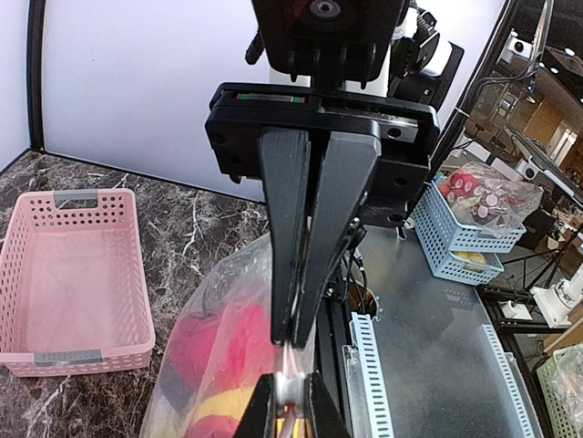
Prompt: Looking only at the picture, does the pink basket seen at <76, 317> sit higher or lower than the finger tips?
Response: Higher.

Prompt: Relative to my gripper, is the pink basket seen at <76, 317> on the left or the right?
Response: Left!

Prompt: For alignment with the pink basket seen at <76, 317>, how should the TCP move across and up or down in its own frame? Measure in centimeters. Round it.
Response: Left: 30 centimeters; down: 19 centimeters.

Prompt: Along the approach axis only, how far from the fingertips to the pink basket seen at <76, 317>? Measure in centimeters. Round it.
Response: About 21 centimeters.

